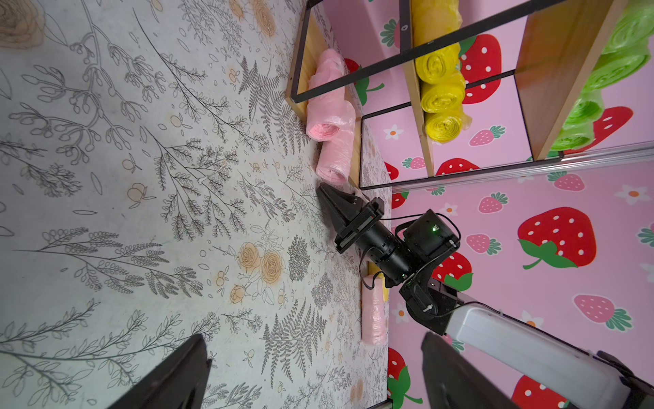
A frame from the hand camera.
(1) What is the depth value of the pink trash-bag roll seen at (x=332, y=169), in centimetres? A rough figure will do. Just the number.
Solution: 39
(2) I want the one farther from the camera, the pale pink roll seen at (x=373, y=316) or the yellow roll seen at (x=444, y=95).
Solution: pale pink roll
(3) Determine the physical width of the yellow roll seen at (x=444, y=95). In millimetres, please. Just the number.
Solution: 37
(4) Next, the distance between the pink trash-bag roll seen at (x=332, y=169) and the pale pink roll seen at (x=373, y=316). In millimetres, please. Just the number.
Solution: 319
